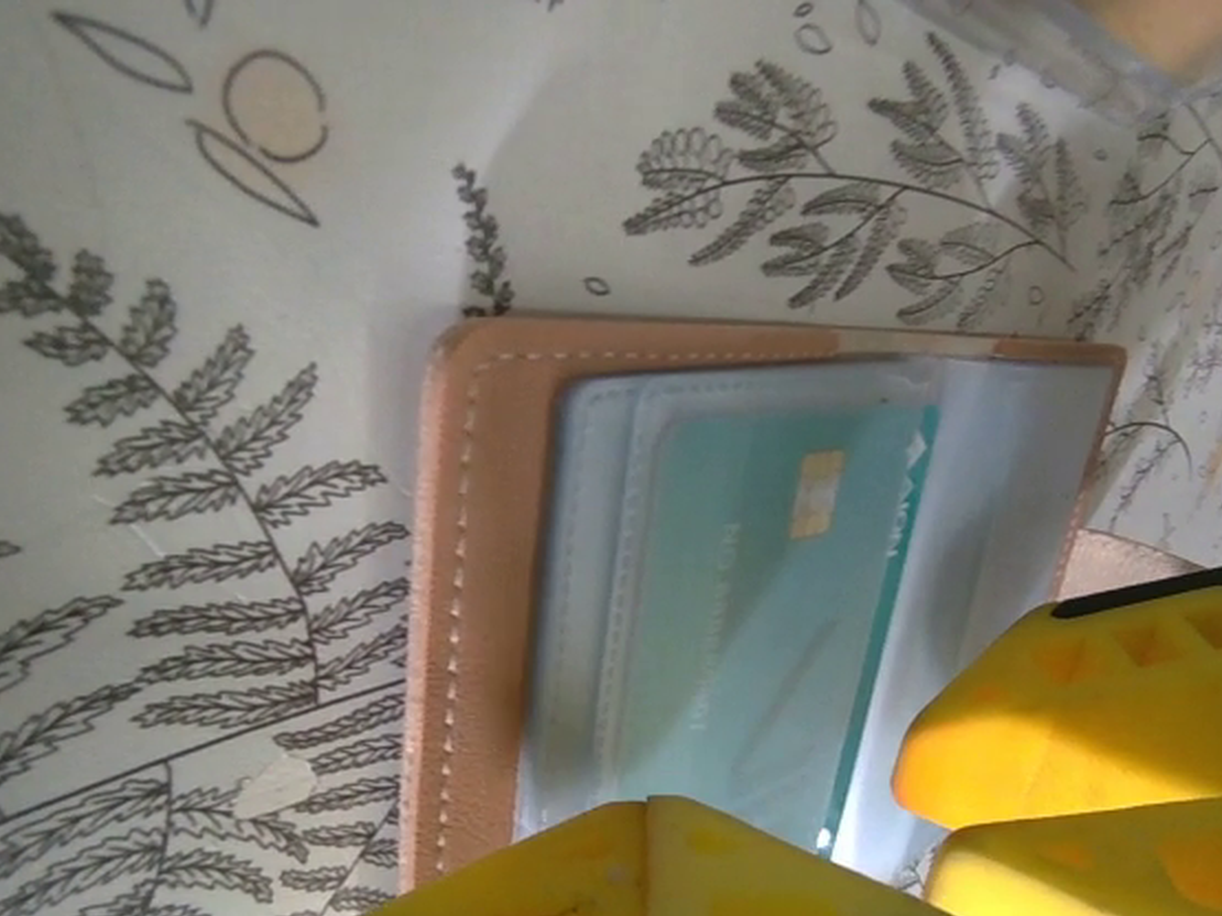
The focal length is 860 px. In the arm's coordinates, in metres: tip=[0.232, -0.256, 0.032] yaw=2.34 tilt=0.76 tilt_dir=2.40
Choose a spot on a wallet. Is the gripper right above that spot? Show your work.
Wallet: pixel (633, 474)
Spot straight below the gripper: (595, 803)
Offset right in the picture ≈ 0.007 m
Offset up in the picture ≈ 0.039 m
Picture right, in the arm's axes = (cos(yaw), sin(yaw)) = (cos(2.34), sin(2.34)) = (-0.696, 0.718)
Picture up, in the arm's axes = (-sin(yaw), cos(yaw)) = (-0.718, -0.696)
Move = offset right * picture right + offset up * picture up = 0.007 * (-0.696, 0.718) + 0.039 * (-0.718, -0.696) = (-0.033, -0.022) m
New position = tip + move = (0.232, -0.256) + (-0.033, -0.022) = (0.199, -0.278) m
Length of the move = sqrt((-0.033)^2 + (-0.022)^2) = 0.040 m
Lined up (within 0.02 m)? 0.040 >= 0.02, so no
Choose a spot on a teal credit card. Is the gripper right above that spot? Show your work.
Teal credit card: pixel (780, 511)
Spot straight below the gripper: (595, 803)
Offset right in the picture ≈ 0.030 m
Offset up in the picture ≈ 0.028 m
Picture right, in the arm's axes = (cos(yaw), sin(yaw)) = (cos(2.34), sin(2.34)) = (-0.696, 0.718)
Picture up, in the arm's axes = (-sin(yaw), cos(yaw)) = (-0.718, -0.696)
Move = offset right * picture right + offset up * picture up = 0.030 * (-0.696, 0.718) + 0.028 * (-0.718, -0.696) = (-0.041, 0.002) m
New position = tip + move = (0.232, -0.256) + (-0.041, 0.002) = (0.191, -0.254) m
Length of the move = sqrt((-0.041)^2 + 0.002^2) = 0.041 m
Lined up (within 0.02 m)? 0.041 >= 0.02, so no
